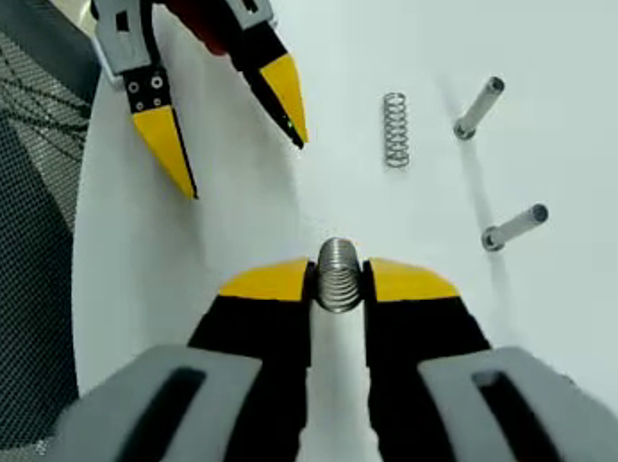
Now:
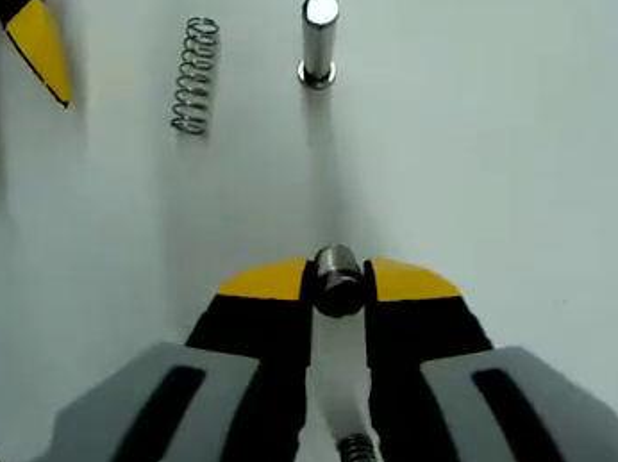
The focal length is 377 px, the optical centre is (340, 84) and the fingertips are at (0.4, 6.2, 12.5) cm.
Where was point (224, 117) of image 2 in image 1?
[416, 157]
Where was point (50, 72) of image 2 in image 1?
[290, 116]
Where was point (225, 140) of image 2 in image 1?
[417, 173]
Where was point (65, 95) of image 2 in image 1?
[303, 136]
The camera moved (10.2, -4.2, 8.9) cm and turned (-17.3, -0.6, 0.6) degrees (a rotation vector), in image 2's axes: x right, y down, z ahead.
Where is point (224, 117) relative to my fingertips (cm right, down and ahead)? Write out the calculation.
Same point in image 1: (416, 157)
Lens distortion: small
Without the rotation = (416, 157) rotated by (17.3, 0.6, -0.6) degrees = (419, 41)
Parallax in x = 419 - 224 = 195 px
Pixels from centre = 419 - 340 = 79 px
Depth = (focal length × move right - pixels from centre × move ahead) / parallax = (377 × 10.2 - 79 × 8.9) / 195 = (3845.4 - 703.1) / 195 = 3142.3 / 195 = 16.1 cm
Right of the camera ≈ -5.2 cm
Down from the camera ≈ 1.5 cm
Offset = (right, down, depth) - fingertips = (-5.2, 1.5, 16.1) - (0.4, 6.2, 12.5) = (-5.6, -4.7, 3.6) cm
Would the fingertips close on that exact spot? no
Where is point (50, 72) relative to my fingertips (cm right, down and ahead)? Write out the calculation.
Same point in image 1: (290, 116)
Lens distortion: too large to triangulate
Depth by eye ≈ 13.5 cm
Right of the camera ≈ -13.2 cm
Down from the camera ≈ -0.6 cm
Offset = (right, down, depth) - fingertips = (-13.2, -0.6, 13.5) - (0.4, 6.2, 12.5) = (-13.6, -6.8, 1.0) cm
Would the fingertips close on that exact spot? no
